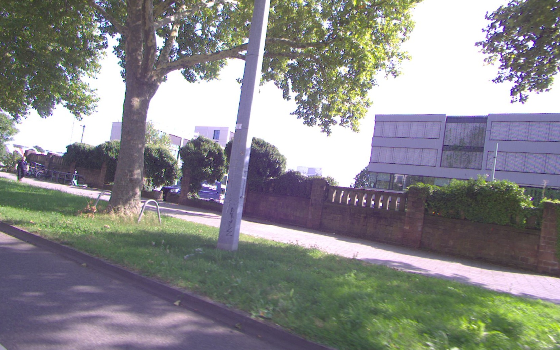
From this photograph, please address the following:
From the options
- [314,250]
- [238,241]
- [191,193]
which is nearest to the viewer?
[238,241]

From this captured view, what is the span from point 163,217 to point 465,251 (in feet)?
38.6

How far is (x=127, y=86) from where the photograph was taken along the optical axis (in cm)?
1040

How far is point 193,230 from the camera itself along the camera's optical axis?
32.3 ft

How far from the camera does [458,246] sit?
13.0m

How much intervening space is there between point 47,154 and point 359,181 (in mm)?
52015

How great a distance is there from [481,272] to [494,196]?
3.84 m

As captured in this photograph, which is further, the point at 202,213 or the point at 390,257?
the point at 202,213

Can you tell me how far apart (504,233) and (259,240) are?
946 cm

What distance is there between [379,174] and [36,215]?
4631cm

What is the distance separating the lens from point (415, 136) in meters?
47.5

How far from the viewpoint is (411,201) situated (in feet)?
46.3

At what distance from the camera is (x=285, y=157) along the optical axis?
19.4 metres

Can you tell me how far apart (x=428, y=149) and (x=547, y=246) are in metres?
37.0

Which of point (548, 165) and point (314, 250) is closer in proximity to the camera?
point (314, 250)

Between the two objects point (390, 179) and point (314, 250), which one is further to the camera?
point (390, 179)

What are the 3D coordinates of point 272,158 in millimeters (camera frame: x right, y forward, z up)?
(-402, 18431, 859)

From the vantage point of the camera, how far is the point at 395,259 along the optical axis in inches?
394

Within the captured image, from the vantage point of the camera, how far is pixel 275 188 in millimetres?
18192

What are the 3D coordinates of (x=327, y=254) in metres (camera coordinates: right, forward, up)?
(1.33, 9.04, -2.11)

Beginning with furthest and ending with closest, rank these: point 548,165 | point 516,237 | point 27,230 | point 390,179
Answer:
point 390,179
point 548,165
point 516,237
point 27,230

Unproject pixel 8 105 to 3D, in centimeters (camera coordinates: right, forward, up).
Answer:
(-1884, 2367, 465)

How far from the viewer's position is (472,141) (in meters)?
43.9
